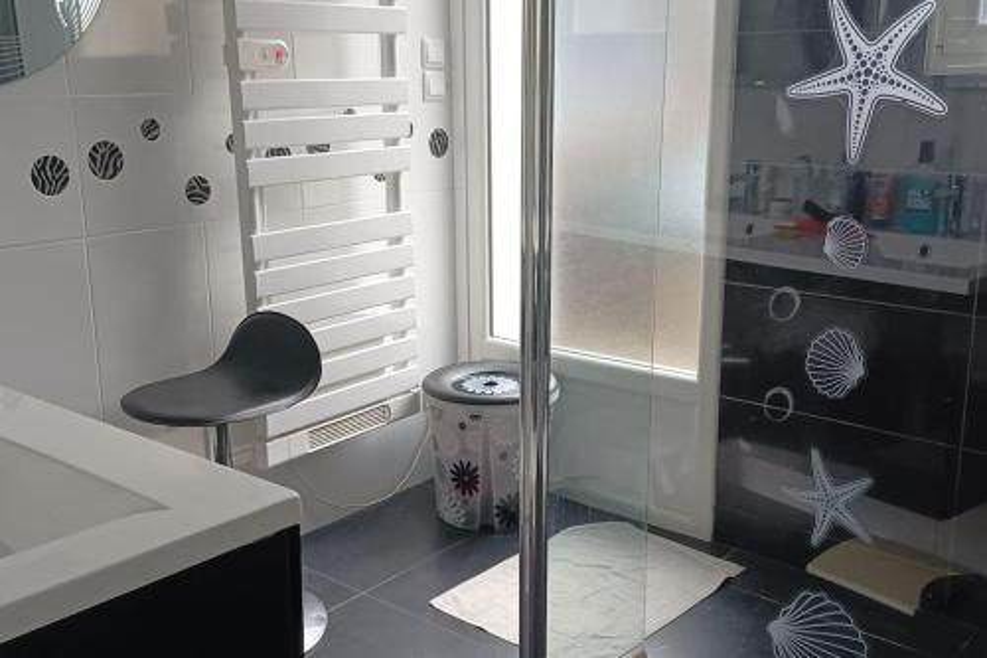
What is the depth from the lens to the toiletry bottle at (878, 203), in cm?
211.9
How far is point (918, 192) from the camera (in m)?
2.12
